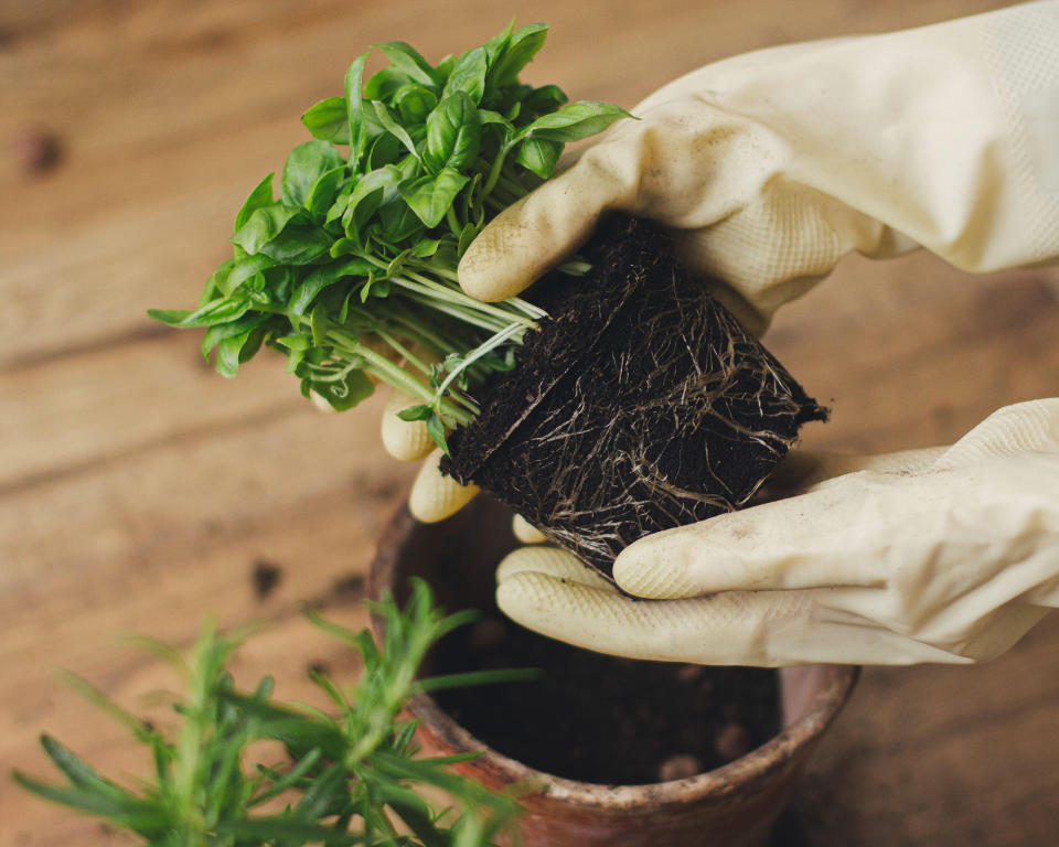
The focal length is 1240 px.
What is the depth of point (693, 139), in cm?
41.3
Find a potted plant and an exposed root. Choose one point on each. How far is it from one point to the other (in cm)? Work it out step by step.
Potted plant: pixel (503, 372), depth ≈ 40.9 cm
Exposed root: pixel (631, 406), depth ≈ 39.5 cm
Difference in the image plane ≈ 4.3 cm
Depth difference = 40.9 − 39.5 = 1.4 cm
Straight-line distance = √(difference in the image plane² + depth difference²) = √(4.3² + 1.4²) = 4.5 cm
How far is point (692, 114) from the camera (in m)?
0.416
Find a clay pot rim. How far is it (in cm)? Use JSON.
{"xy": [608, 792], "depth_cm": 36.3}
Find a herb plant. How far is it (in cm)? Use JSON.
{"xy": [392, 228], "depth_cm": 36.8}
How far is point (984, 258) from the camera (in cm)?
44.5
